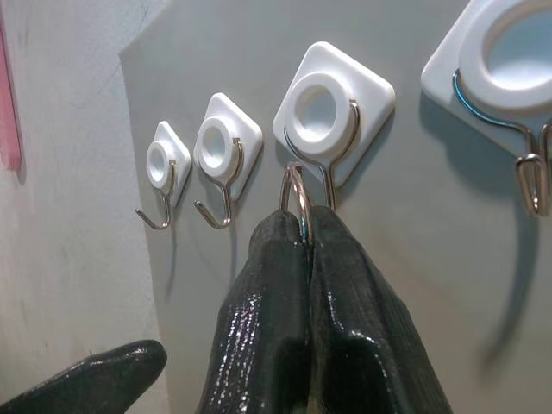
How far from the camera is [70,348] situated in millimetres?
425

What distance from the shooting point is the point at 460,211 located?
0.103 m

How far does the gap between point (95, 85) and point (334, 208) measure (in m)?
0.260

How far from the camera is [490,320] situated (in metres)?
0.101

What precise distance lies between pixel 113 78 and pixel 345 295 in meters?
0.270

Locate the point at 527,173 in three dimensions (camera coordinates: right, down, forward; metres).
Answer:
(0.063, -0.007, 0.087)

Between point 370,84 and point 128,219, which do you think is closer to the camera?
point 370,84

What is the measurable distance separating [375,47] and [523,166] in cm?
5.9

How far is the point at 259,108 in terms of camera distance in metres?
0.158

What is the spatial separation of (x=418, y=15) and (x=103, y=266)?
0.321 meters

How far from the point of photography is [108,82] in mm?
276

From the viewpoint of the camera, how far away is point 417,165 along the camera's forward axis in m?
0.111

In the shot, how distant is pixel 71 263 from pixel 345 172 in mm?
375

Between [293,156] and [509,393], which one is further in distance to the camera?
[293,156]

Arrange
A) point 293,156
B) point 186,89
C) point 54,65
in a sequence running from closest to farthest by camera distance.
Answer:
1. point 293,156
2. point 186,89
3. point 54,65

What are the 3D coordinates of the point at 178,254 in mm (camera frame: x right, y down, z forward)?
(-62, 33, 224)

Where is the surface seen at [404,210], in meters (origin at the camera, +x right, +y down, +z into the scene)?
(0.043, 0.003, 0.115)

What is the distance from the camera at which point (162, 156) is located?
207 millimetres

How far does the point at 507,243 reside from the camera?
0.313 ft

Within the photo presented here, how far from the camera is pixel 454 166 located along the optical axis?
10.3cm

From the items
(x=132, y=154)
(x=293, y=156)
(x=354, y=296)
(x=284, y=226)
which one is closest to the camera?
(x=354, y=296)

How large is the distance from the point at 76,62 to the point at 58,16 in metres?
0.063

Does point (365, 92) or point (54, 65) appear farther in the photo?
point (54, 65)
